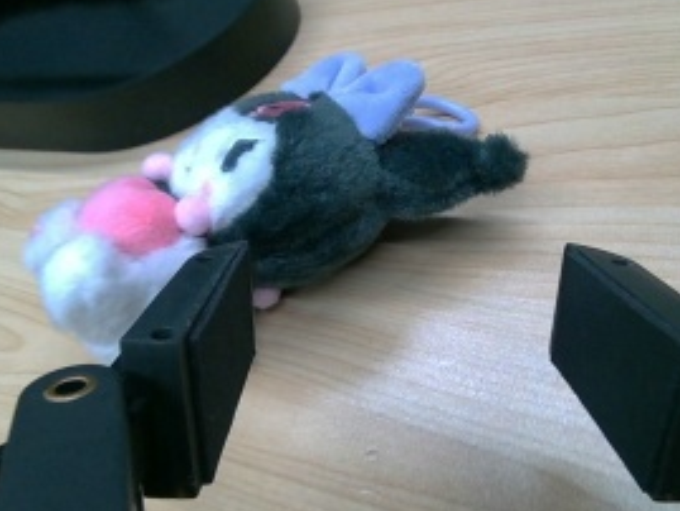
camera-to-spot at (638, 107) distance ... 179mm
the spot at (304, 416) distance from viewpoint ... 145mm
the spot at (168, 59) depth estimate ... 292mm
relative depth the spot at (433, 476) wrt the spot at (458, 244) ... -40mm
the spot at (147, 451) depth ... 71mm
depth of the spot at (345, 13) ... 273mm
